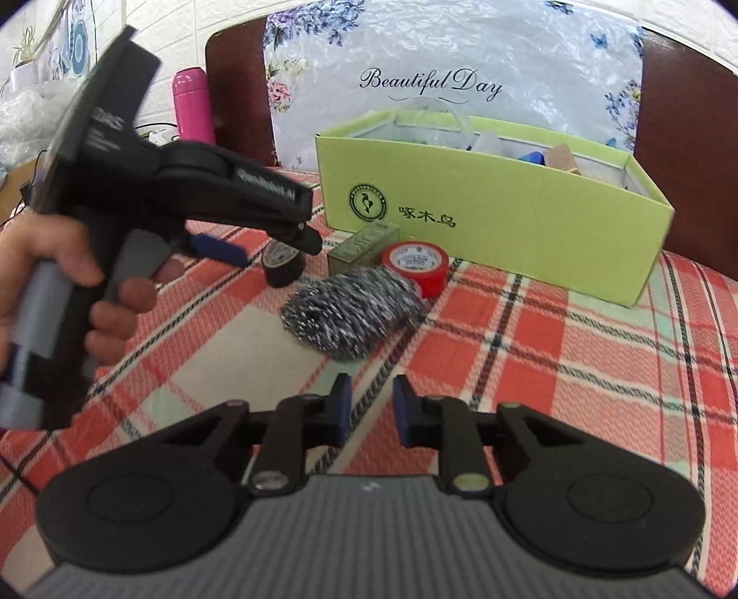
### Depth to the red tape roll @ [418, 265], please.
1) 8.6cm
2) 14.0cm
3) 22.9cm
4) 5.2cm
3

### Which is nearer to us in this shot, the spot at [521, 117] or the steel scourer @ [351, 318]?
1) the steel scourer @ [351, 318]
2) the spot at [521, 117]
1

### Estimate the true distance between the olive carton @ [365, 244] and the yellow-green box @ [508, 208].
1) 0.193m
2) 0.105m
2

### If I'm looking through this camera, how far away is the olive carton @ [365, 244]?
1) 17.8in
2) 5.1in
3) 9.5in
3

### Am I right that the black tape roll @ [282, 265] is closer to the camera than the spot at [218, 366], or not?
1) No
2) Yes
1

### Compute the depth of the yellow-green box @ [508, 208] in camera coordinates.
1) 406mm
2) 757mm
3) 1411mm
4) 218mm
4

